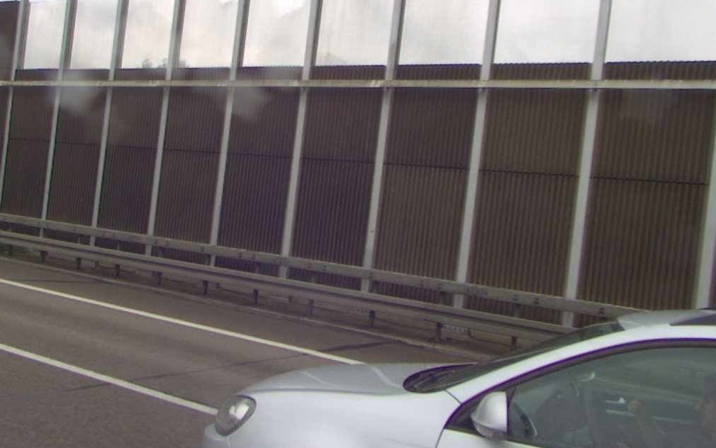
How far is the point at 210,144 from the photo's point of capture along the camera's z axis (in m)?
16.5

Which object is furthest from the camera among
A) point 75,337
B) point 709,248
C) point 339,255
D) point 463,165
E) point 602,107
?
point 339,255

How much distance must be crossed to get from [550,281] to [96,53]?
1318 centimetres

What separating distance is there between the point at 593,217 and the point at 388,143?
165 inches

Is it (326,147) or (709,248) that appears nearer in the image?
(709,248)

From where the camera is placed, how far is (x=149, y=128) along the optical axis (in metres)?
17.4

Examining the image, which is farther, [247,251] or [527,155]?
[247,251]

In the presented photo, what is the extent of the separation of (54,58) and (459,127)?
1244cm

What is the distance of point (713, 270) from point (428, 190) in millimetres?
5015

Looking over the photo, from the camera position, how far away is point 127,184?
57.6ft

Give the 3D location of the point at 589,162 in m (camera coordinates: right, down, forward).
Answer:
(4.09, -1.05, 13.12)

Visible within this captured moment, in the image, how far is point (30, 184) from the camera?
62.7 ft

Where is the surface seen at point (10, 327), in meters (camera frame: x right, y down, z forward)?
(-4.27, 1.22, 8.17)

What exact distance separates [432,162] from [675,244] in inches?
177

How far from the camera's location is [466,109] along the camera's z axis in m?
14.1

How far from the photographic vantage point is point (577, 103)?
43.3 feet

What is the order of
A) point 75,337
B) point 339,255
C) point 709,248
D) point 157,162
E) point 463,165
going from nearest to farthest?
point 75,337 < point 709,248 < point 463,165 < point 339,255 < point 157,162

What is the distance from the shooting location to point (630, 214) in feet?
41.8

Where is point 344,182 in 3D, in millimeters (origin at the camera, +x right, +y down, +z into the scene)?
(-310, -847, 14977)

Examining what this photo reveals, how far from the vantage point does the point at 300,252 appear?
1537 cm

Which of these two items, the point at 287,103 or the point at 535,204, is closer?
the point at 535,204

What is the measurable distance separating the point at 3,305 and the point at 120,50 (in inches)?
405

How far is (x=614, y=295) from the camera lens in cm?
1275
